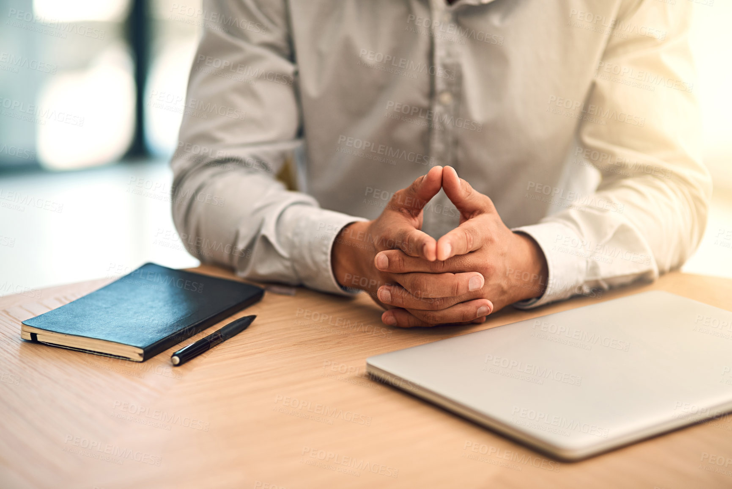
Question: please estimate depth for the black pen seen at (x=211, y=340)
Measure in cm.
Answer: 69

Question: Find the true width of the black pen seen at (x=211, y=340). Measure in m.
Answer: 0.01

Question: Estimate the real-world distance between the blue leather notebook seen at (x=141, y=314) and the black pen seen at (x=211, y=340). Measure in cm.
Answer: 8

